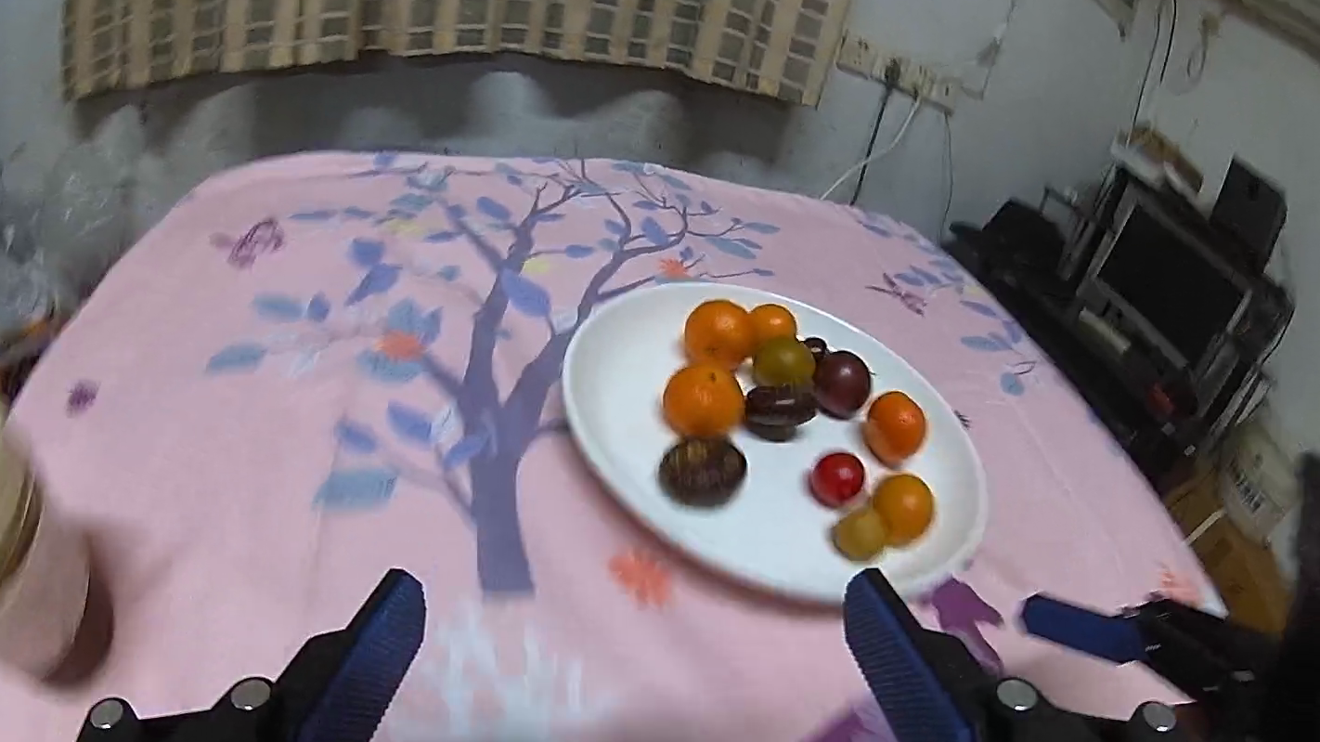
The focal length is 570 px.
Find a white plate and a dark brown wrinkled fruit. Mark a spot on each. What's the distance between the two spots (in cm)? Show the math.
White plate: pixel (771, 536), depth ~ 27.2 cm
Dark brown wrinkled fruit: pixel (705, 473), depth ~ 26.8 cm
Offset in the image plane ~ 4.7 cm
Depth offset = 27.2 - 26.8 = 0.4 cm
Distance = sqrt(offset in the image plane**2 + depth offset**2) = sqrt(4.7**2 + 0.4**2) = 4.7 cm
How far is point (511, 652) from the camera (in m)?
0.209
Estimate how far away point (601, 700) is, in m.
0.201
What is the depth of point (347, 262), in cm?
37.4
